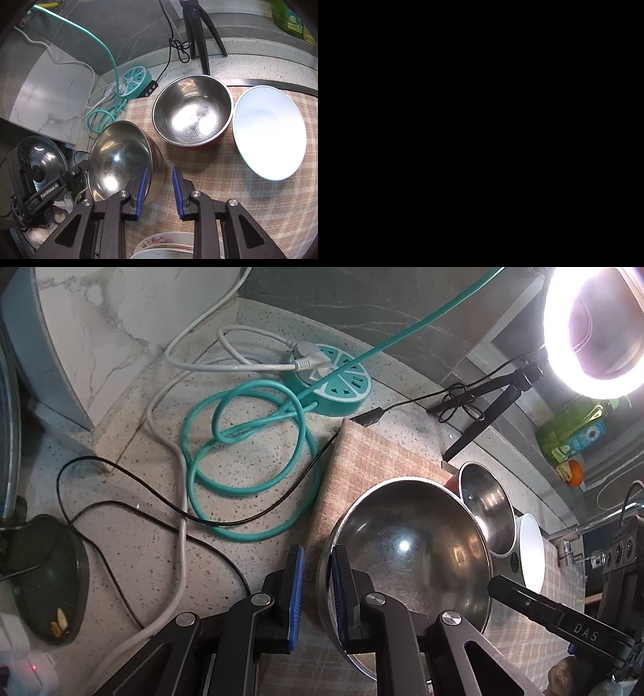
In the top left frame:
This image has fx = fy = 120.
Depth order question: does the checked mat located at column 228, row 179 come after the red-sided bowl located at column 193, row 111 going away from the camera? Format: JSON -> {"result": false}
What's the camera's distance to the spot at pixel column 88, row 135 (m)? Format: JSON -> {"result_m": 0.394}
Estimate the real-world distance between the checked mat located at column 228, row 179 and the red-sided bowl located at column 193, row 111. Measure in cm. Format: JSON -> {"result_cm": 11.6}
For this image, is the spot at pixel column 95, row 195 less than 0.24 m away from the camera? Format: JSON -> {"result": true}
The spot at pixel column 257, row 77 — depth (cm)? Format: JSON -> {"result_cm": 18.6}
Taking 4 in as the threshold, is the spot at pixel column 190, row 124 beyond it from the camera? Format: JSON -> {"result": true}
